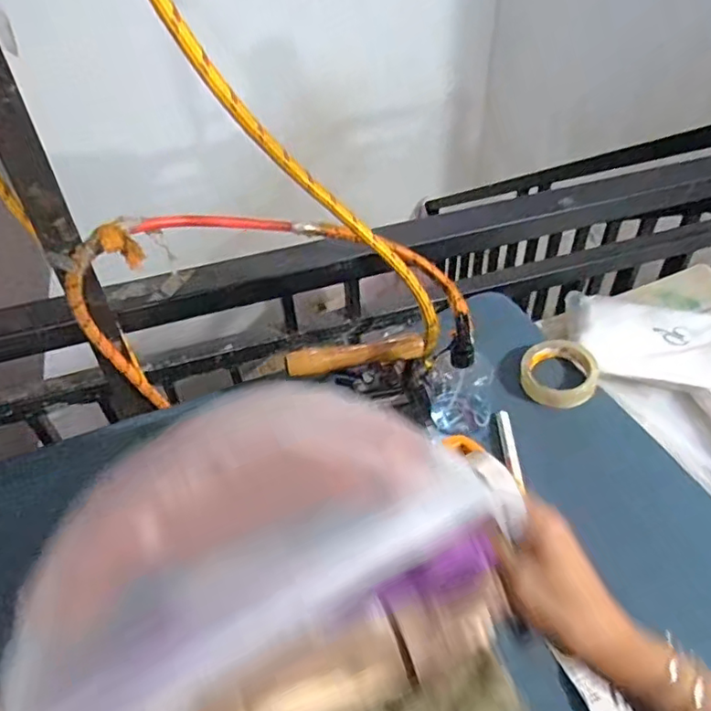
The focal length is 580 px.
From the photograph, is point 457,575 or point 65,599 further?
point 457,575

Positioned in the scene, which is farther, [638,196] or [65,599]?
[638,196]

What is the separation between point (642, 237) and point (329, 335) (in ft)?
2.806

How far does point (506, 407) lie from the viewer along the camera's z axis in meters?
0.777

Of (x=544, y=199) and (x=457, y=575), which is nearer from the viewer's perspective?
(x=457, y=575)

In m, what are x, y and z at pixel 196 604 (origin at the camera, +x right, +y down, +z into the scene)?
(-0.084, 0.131, 0.305)

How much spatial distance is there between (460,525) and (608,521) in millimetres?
443

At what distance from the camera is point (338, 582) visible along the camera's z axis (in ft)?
1.048

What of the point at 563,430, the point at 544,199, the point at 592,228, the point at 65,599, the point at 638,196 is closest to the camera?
the point at 65,599

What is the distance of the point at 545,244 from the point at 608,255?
219mm

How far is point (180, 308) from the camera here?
30.73 inches

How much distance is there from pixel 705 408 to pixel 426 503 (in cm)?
63.8

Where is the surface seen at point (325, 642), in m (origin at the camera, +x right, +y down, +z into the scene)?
(-0.016, 0.155, 0.313)

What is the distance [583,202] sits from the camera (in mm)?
1455

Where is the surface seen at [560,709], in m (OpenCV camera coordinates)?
(0.185, 0.319, 0.521)

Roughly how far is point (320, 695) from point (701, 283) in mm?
998

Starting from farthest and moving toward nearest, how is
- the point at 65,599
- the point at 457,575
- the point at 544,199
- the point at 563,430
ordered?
the point at 544,199 > the point at 563,430 > the point at 457,575 > the point at 65,599

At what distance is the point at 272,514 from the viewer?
323 mm

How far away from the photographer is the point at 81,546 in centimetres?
30.7

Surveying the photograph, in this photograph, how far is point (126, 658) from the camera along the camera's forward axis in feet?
0.959

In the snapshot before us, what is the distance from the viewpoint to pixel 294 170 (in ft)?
1.719

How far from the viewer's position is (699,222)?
1166 mm

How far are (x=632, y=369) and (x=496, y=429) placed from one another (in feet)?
0.908
